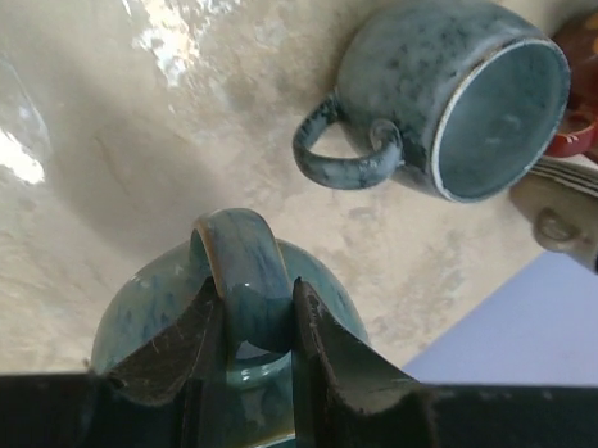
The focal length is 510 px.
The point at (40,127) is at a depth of 22 cm.
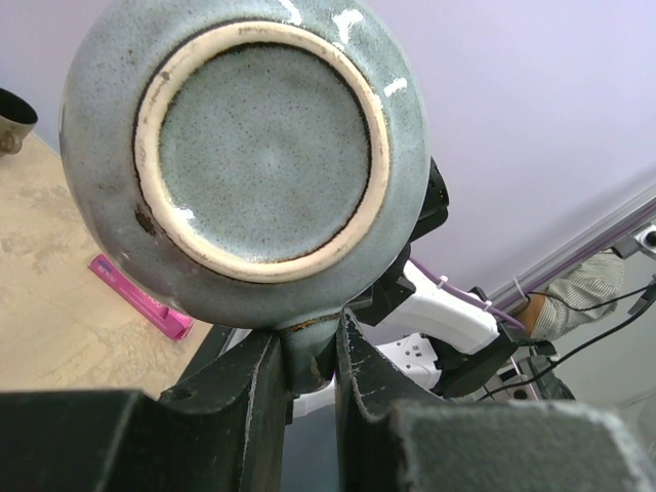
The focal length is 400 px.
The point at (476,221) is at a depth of 70 cm.
